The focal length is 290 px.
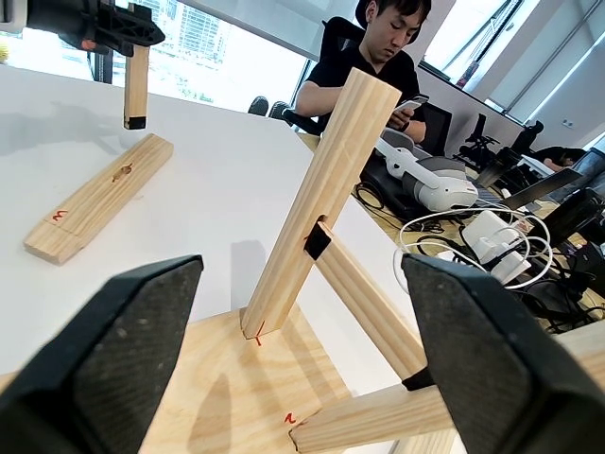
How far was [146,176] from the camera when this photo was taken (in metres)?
0.357

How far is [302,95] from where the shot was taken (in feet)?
3.536

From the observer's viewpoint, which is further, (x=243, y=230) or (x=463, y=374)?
(x=243, y=230)

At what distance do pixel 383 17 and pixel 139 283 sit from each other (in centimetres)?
123.8

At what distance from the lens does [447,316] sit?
74mm

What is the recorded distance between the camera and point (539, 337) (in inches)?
2.12

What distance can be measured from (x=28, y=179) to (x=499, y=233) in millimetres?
713

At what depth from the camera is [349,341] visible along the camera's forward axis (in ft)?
1.057

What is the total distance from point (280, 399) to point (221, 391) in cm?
4.6

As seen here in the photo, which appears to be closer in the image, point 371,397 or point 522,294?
point 371,397

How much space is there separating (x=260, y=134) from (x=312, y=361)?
19.65 inches

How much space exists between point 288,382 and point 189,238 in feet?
0.631

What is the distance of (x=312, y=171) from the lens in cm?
20.0

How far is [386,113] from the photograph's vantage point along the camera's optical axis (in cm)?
18.4

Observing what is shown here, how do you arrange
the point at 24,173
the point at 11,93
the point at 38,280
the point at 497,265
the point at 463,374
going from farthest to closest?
the point at 497,265, the point at 11,93, the point at 24,173, the point at 38,280, the point at 463,374

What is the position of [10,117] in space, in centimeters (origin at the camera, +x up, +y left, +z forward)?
(15.2, 35.2, 34.0)

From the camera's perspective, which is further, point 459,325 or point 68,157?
point 68,157

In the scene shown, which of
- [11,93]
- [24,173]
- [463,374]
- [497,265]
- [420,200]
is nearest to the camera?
[463,374]

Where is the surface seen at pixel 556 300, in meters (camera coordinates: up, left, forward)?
(-0.125, -0.561, 0.631)

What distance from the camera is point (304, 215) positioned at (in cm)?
20.6

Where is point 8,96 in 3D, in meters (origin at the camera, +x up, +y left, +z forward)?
(0.192, 0.384, 0.364)

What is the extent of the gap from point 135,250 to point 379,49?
1.132 metres

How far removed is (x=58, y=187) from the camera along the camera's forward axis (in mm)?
301
